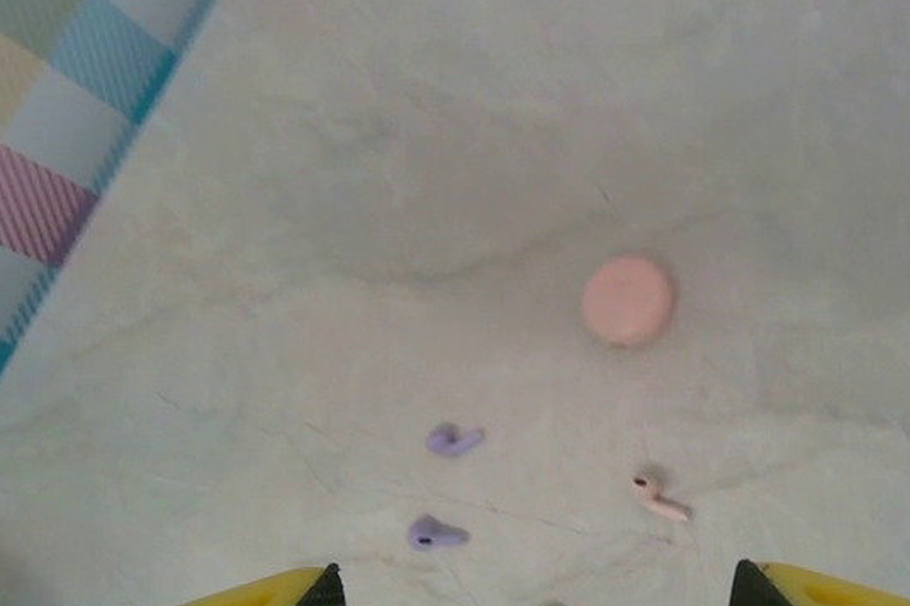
Determine the physical width of the small round pink disc at x=629, y=297. Give it in centimeters. No need to be exact. approximately 5cm
What's the camera's distance to the small round pink disc at x=629, y=297? Give it in centimeters. No need to be exact. approximately 35cm
